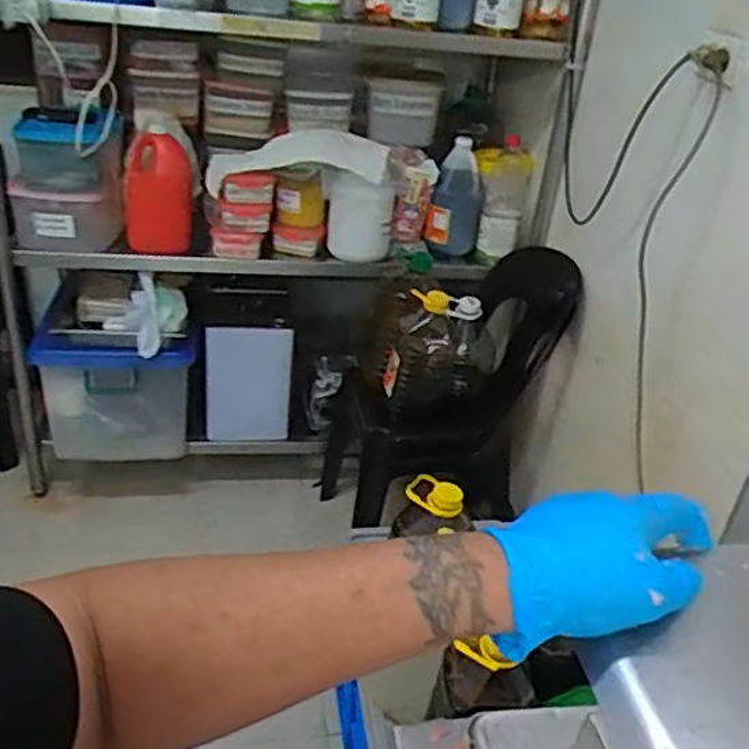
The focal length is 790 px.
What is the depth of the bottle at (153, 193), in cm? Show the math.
Endpoints: (157, 132), (157, 255)
Physical size ≈ 26.3 cm
Size in pixels = 255 − 132 = 123 px
Depth = focal length × physical size / size in pixels = 790 × 26.3 / 123 = 168.9 cm
